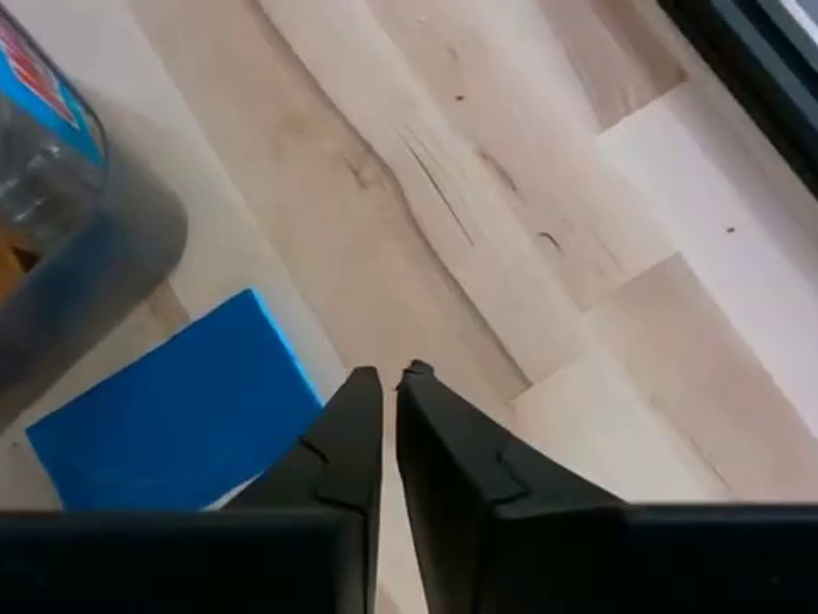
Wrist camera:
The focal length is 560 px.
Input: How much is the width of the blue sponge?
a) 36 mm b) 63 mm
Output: b
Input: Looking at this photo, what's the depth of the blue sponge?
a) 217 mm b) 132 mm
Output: a
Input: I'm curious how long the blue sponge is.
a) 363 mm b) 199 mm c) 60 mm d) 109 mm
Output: d
